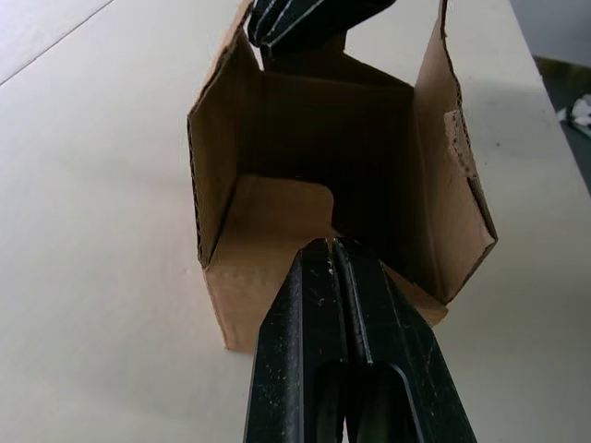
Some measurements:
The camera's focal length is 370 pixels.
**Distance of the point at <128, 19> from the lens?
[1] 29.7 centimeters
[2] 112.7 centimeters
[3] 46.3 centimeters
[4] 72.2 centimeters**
[1] 29.7 centimeters

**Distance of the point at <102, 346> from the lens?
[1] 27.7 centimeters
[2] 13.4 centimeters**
[2] 13.4 centimeters

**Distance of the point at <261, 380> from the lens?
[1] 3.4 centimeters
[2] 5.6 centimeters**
[2] 5.6 centimeters

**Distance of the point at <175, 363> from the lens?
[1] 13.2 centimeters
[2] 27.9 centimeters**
[1] 13.2 centimeters

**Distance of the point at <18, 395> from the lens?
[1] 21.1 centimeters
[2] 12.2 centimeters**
[2] 12.2 centimeters

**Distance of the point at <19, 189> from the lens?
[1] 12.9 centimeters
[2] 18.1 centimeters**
[2] 18.1 centimeters

